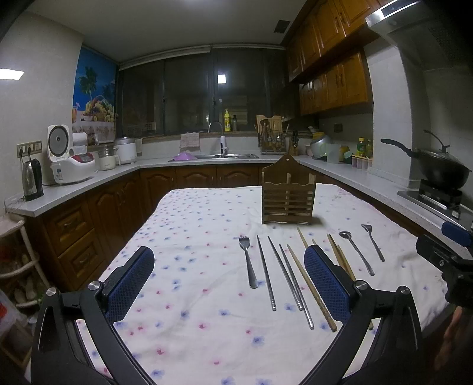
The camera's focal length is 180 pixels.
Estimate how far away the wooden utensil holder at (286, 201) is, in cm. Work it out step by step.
Actual size ≈ 19.0 cm
Edge pixels: (288, 154), (288, 222)
Apparent size = 222 - 154 = 68 px
Depth = focal length · actual size / apparent size = 180 · 19.0 / 68 = 50.3 cm
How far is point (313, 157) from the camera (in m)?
1.531
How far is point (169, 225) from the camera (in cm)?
49.1
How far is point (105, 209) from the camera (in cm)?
103.3
